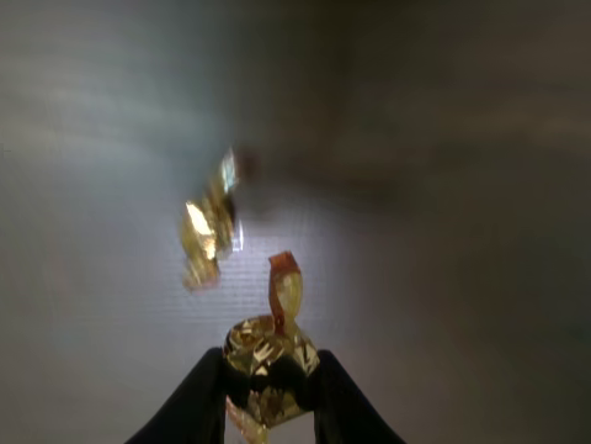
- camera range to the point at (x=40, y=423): 19 centimetres
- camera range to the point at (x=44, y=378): 18 centimetres
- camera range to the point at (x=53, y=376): 18 centimetres
